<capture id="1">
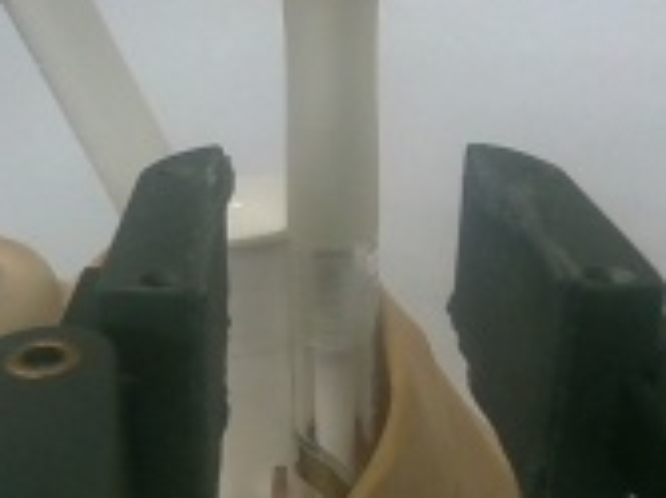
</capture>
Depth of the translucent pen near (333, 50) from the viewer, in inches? 3.5
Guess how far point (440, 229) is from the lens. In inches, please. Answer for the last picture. 9.0
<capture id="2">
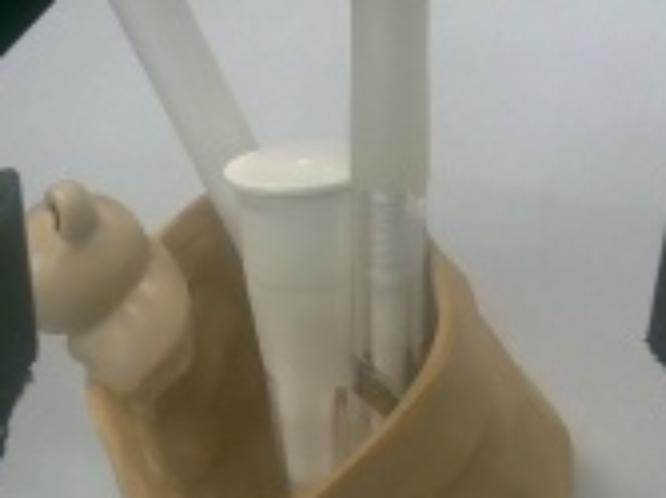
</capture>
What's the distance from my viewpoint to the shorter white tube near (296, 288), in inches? 5.4
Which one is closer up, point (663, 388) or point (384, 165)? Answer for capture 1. point (663, 388)
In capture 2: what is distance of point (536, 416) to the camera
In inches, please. 6.1
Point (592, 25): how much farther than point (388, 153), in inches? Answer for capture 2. 5.7
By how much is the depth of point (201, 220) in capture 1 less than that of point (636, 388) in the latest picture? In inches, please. 4.0
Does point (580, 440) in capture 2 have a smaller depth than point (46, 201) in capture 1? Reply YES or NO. YES.
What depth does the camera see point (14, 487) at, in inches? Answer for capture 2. 10.1
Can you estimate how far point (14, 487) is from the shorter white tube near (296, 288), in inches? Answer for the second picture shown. 6.4
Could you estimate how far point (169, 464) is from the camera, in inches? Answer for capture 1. 3.1
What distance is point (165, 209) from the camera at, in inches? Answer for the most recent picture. 12.3
